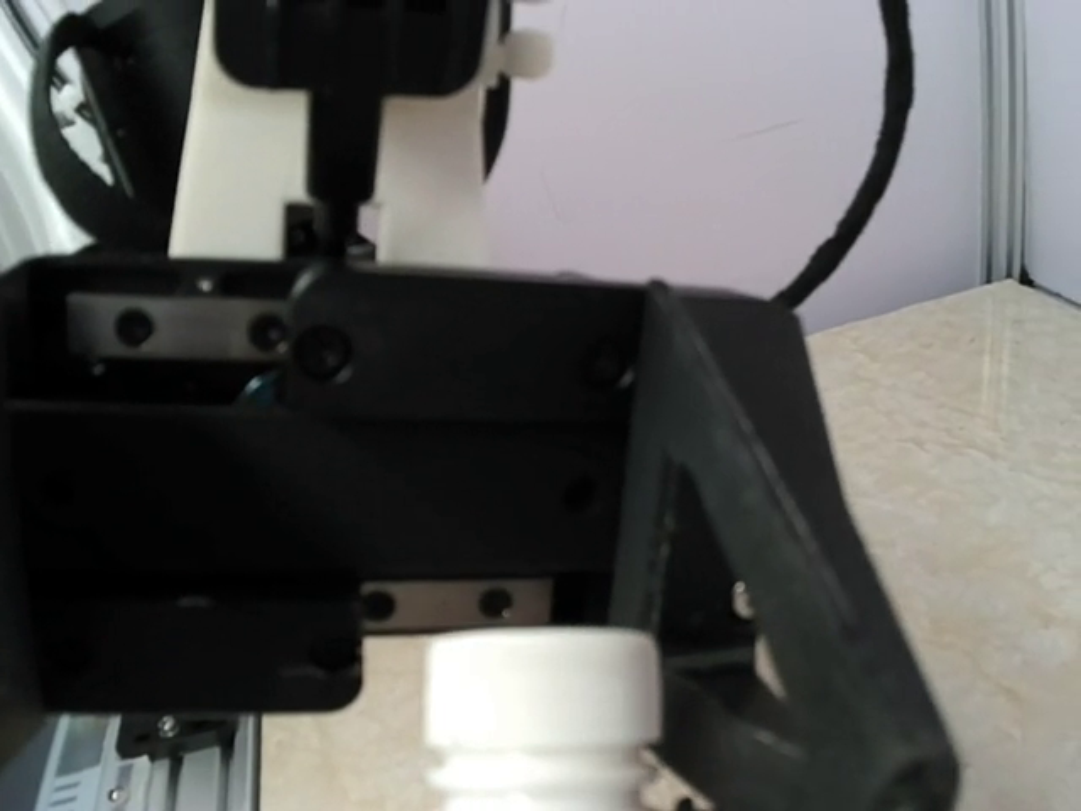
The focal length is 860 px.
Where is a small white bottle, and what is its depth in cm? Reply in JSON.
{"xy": [543, 717], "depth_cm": 7.9}
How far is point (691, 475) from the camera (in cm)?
11.0
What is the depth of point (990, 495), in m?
0.496
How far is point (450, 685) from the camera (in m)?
0.083
